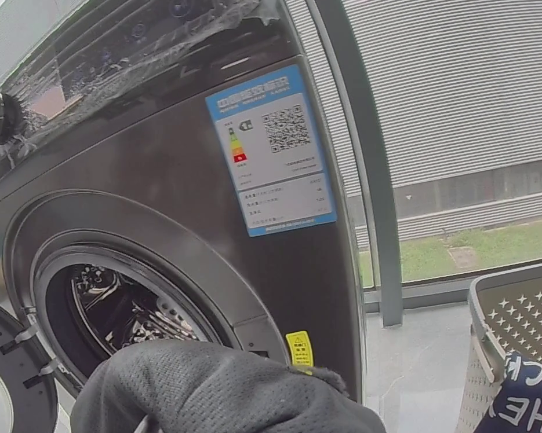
From where this photo was taken, how far away is point column 328, row 223? 22.8cm
Please determine whether point column 140, row 63 is closer to the camera than point column 99, row 248. Return a boolean. True
Can you estimate how far point column 218, row 57 is from point column 99, row 248? 22.2cm
How far away from the viewer does point column 218, row 57 sit? 19.8cm
How much further from the lens than point column 69, row 87 is point column 11, row 355? 11.4cm
What's the range from the camera to point column 213, row 121? 21.6cm
